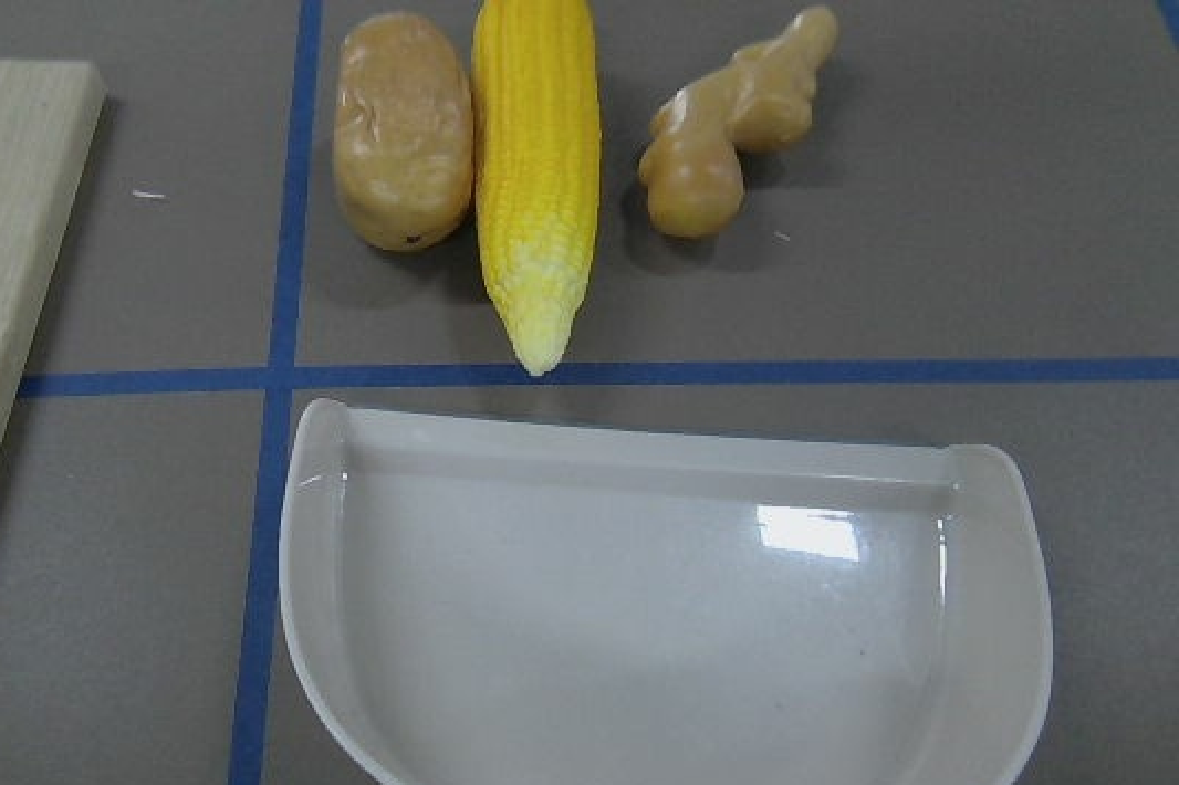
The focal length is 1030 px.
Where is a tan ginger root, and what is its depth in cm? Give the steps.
Position in the image: (748, 105)
Edge pixels: (697, 81), (778, 150)
Span in pixels = √((778 − 697)² + (150 − 81)²) = 106 px
True span ≈ 4.2 cm
Depth = focal length × true span / span in pixels = 1030 × 4.2 / 106 = 40.8 cm
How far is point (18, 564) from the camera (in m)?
0.348
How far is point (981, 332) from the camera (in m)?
0.388
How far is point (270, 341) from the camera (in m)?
0.390
